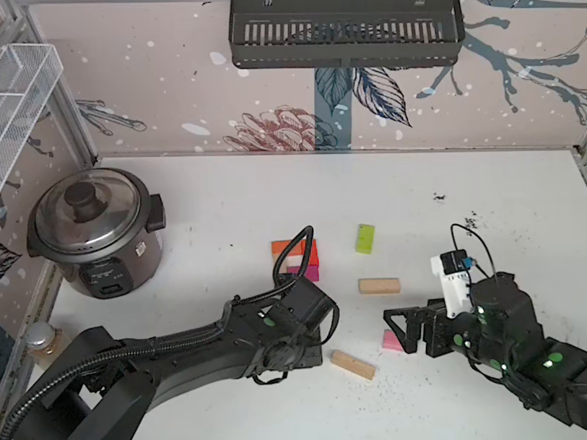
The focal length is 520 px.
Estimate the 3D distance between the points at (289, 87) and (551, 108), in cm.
59.7
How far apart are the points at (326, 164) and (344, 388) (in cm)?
55.8
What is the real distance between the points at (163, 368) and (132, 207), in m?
0.466
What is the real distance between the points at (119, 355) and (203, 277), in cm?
54.0
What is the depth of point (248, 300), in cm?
71.2
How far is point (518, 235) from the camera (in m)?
1.088
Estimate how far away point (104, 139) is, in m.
1.247
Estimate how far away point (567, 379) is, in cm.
58.8
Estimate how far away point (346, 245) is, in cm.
106.5
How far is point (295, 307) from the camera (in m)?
0.708
